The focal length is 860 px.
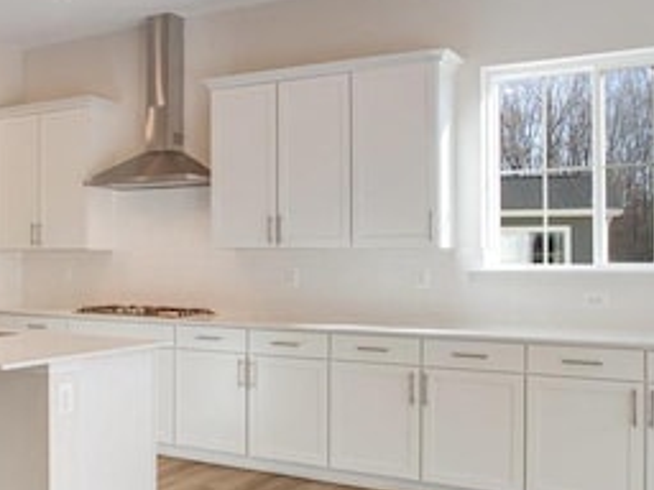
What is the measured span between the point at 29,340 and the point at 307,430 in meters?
1.89

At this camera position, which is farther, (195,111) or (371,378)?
(195,111)

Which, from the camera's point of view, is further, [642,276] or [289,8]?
[289,8]

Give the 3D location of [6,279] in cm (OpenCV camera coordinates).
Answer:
(-255, 27, 652)

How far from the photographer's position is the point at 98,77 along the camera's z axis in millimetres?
6392

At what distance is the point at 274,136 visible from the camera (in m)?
5.44

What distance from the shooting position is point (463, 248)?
17.2ft

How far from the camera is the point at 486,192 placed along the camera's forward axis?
17.5 ft

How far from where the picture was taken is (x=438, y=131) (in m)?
5.06

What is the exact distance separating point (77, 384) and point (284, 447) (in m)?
1.90

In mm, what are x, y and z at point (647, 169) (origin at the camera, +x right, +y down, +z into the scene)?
(1650, -390, 5033)

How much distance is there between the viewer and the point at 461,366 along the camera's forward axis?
463cm

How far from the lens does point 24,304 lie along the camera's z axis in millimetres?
6584

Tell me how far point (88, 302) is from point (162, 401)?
1.31 meters

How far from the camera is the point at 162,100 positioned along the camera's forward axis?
594 cm

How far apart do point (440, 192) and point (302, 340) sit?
113 centimetres

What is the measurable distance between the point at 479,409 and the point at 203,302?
219 cm

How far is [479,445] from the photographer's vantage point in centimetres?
458

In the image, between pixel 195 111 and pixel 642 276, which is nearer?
pixel 642 276

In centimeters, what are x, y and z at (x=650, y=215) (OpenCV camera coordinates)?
(166, -14, 500)

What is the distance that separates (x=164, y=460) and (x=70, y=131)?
248cm
